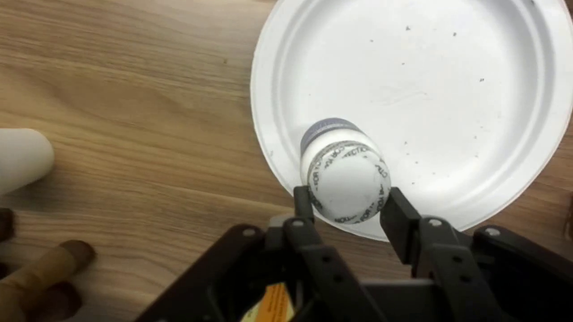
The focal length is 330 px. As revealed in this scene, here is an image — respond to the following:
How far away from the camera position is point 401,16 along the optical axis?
226mm

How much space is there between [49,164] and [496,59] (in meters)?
0.36

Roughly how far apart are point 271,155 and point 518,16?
18.7 centimetres

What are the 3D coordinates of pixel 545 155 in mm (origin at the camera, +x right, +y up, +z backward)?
(178, 5, -228)

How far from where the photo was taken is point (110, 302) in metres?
0.30

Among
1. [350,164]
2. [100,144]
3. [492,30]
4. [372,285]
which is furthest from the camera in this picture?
[100,144]

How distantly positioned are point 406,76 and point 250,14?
12.4 centimetres

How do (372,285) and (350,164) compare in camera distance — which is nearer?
(372,285)

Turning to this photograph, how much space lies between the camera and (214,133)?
0.27 m

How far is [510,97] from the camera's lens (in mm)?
229

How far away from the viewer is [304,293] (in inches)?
4.04

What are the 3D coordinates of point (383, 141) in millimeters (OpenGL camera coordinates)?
(72, 16, -247)

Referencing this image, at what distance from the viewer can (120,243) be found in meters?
0.29

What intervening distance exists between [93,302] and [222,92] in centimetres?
23.2

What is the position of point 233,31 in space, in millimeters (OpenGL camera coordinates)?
(-41, 100, -250)

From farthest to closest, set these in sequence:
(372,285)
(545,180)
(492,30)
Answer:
(545,180)
(492,30)
(372,285)

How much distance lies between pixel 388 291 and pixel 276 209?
184mm

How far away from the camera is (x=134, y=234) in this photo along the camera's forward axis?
11.40 inches

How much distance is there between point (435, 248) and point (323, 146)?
7.6 cm

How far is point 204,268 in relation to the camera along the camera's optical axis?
0.10 metres

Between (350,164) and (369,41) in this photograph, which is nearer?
(350,164)

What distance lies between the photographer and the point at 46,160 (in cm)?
27.4
